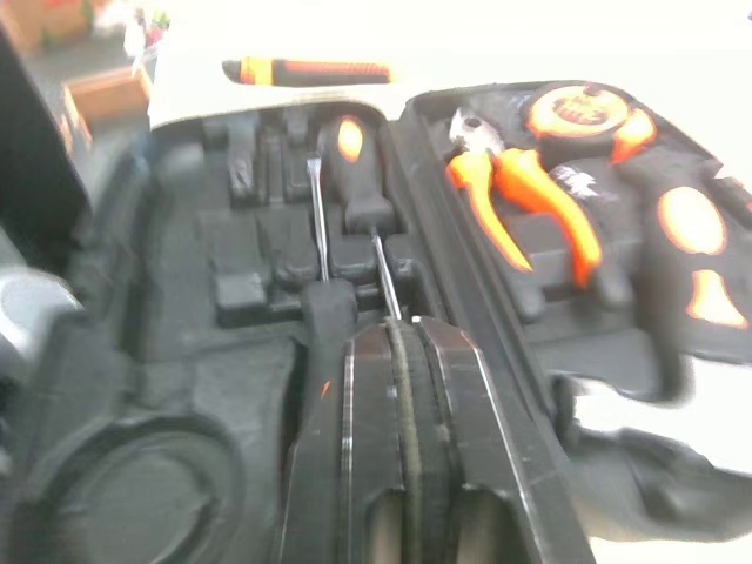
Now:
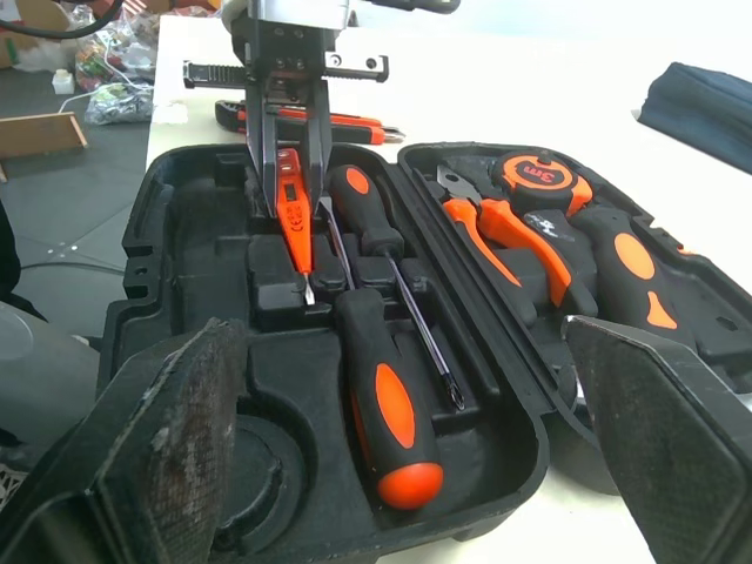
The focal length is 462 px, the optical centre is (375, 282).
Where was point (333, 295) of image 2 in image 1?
[300, 286]
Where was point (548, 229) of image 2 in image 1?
[584, 186]
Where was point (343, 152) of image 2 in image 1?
[342, 104]
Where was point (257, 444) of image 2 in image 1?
[187, 473]
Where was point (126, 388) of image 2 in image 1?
on the gripper
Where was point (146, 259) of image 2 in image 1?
[100, 254]
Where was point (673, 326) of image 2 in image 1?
[736, 319]
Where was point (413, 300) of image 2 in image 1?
[392, 289]
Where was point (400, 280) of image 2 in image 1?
[382, 263]
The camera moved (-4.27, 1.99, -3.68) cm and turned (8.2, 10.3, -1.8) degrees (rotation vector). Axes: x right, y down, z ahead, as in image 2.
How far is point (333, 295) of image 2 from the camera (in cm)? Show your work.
Match in image 1: (300, 286)
Lens distortion: small
Without the rotation = (300, 286) rotated by (-8.2, -10.3, 1.8) degrees = (208, 351)
Disparity in x = 208 - 333 = -125 px
Pixels from centre = 208 - 375 = -167 px
Depth = (focal length * move right - pixels from centre * move ahead) / disparity = (462 * (-4.27) - (-167) * (-3.68)) / (-125) = (-1972.74 - 614.56) / (-125) = -2587.3 / (-125) = 20.7 cm
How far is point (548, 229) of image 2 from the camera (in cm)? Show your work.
Match in image 1: (584, 186)
Lens distortion: small
Without the rotation = (584, 186) rotated by (-8.2, -10.3, 1.8) degrees = (489, 262)
Disparity in x = 489 - 548 = -59 px
Pixels from centre = 489 - 375 = 114 px
Depth = (focal length * move right - pixels from centre * move ahead) / disparity = (462 * (-4.27) - 114 * (-3.68)) / (-59) = (-1972.74 - (-419.52)) / (-59) = -1553.22 / (-59) = 26.3 cm
